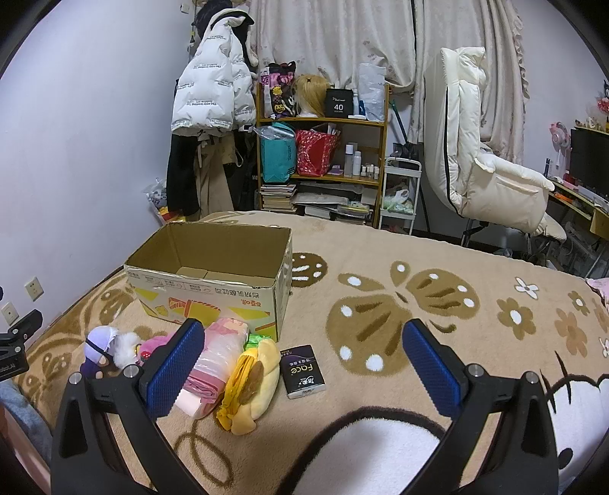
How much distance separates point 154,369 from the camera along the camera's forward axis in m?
0.063

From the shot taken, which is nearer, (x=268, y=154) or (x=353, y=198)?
(x=268, y=154)

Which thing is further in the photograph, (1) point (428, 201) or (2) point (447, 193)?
(1) point (428, 201)

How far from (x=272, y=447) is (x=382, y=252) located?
469mm

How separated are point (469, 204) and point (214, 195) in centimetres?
126.6

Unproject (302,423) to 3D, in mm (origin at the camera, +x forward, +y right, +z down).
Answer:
(215, -1, 194)

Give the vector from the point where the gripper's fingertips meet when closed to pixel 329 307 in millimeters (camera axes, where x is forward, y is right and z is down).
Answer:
(250, 41, 54)

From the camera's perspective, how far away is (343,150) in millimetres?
1294

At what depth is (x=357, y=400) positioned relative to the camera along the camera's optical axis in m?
0.240

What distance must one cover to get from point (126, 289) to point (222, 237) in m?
0.257

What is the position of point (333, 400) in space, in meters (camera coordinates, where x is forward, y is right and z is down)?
(0.242, 0.036, 0.179)

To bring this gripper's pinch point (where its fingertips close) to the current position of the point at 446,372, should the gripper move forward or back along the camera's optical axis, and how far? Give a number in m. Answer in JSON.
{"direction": "back", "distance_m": 0.067}

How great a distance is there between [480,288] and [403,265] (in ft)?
0.634

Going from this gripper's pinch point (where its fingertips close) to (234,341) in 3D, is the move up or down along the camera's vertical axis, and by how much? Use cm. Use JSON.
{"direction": "down", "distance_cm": 6.5}

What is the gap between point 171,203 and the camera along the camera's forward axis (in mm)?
1136

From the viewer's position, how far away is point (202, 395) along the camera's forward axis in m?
0.172

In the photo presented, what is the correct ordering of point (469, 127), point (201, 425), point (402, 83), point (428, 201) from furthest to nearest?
point (428, 201) → point (402, 83) → point (469, 127) → point (201, 425)

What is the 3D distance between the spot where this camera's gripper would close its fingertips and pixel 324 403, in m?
0.182

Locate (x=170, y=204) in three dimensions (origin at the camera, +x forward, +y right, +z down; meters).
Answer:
(1.135, -0.736, -0.266)

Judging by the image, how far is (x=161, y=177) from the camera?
1.198 meters

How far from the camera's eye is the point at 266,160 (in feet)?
3.884

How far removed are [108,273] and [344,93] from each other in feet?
5.242

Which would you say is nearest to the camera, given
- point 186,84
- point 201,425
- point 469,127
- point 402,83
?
point 201,425

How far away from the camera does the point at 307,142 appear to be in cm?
114.3

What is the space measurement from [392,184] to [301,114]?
2.115 ft

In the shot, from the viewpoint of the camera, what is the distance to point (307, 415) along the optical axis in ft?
0.736
